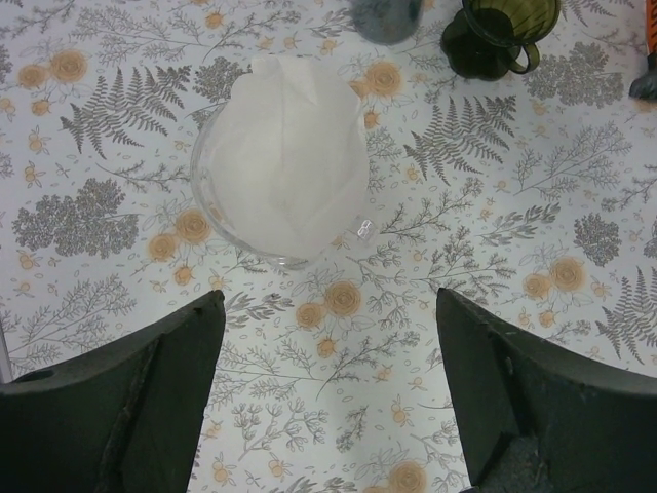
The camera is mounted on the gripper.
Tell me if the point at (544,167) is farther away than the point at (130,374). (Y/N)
Y
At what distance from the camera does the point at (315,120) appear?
The camera is 9.3in from the point at (315,120).
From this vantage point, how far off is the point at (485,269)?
It's roughly 18.0in from the lens.
